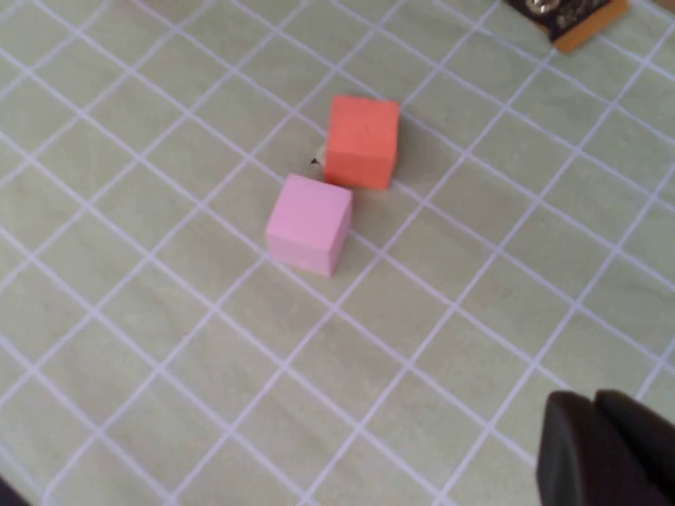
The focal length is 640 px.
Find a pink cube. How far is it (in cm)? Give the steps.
Position in the image: (308, 226)
Edge pixels: (295, 266), (322, 183)
Size in the image = √((322 - 295)² + (266 - 183)²) = 87 px
Actual size ≈ 4.6 cm
Depth = focal length · actual size / size in the image = 640 · 4.6 / 87 = 33.8 cm
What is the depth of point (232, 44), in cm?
39.6
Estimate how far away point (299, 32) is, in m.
0.400
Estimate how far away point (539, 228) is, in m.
0.350
